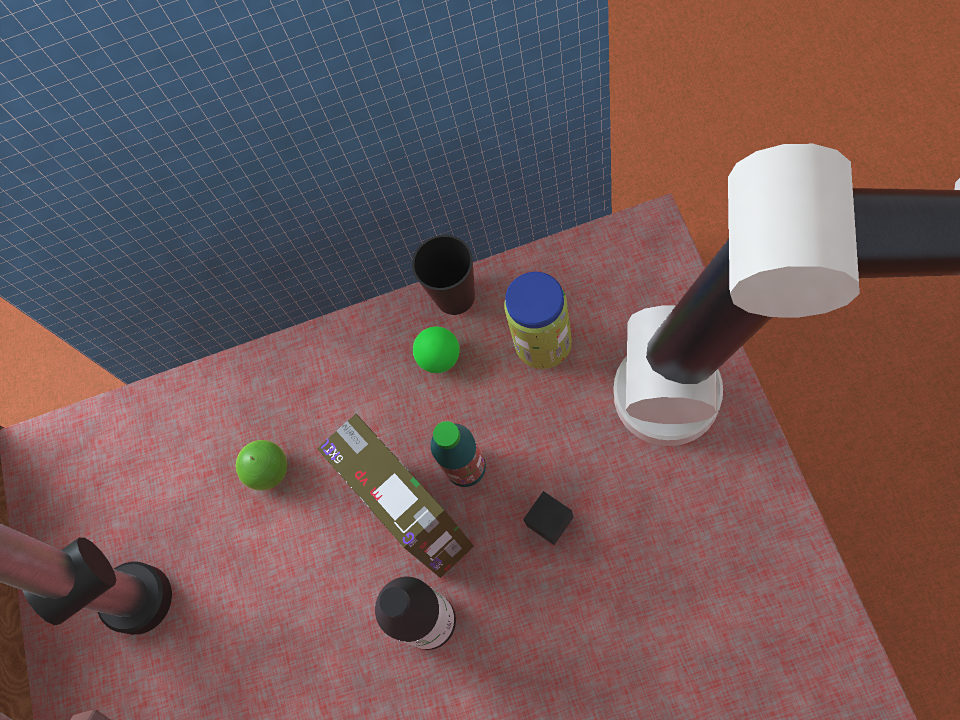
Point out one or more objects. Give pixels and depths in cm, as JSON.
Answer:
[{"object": "ball", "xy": [436, 349], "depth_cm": 125.1}, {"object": "bottle", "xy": [415, 613], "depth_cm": 102.9}]

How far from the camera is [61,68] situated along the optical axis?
3.857 feet

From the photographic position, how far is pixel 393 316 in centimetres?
134.2

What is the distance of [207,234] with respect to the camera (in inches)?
62.01

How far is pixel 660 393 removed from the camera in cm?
108.3

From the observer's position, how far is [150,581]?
1.218 metres

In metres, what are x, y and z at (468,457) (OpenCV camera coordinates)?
(-0.014, 0.116, 1.143)

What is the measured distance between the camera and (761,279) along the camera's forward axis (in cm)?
78.5

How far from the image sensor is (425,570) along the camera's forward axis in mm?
1210

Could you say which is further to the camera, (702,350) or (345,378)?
(345,378)

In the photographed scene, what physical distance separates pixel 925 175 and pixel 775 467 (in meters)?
1.223

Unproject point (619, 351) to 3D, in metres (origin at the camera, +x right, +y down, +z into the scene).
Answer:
(0.185, -0.011, 1.279)

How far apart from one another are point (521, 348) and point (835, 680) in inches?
21.11

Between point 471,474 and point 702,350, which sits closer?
point 702,350

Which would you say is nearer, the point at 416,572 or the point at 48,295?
the point at 416,572

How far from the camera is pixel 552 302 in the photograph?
1.152m

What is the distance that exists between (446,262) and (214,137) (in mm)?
386

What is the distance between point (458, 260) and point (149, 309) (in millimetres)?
707
